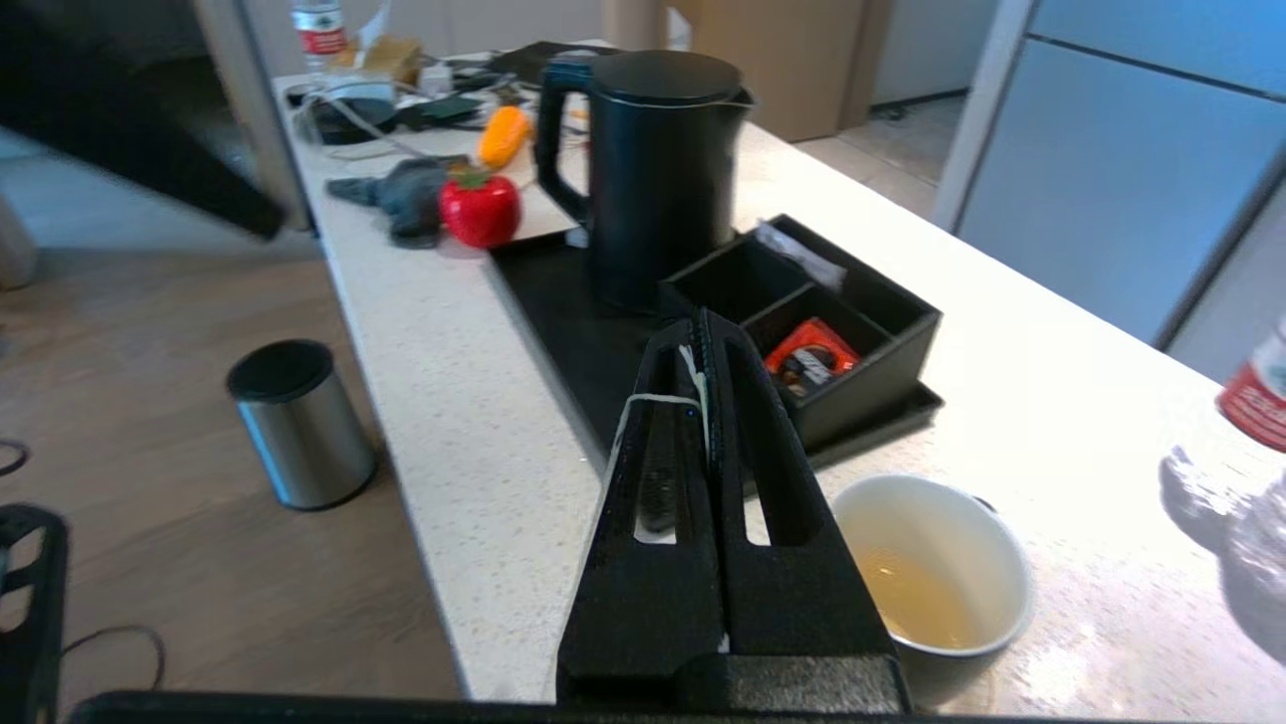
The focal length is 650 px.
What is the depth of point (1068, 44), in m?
1.454
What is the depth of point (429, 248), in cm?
67.0
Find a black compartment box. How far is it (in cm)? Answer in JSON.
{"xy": [804, 343], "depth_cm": 46.7}
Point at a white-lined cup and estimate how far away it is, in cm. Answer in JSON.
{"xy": [937, 566], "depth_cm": 31.2}
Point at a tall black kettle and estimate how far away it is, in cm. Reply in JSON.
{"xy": [658, 171], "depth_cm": 50.3}
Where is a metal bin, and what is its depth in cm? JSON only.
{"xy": [296, 422], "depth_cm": 135.2}
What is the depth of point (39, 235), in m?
2.506
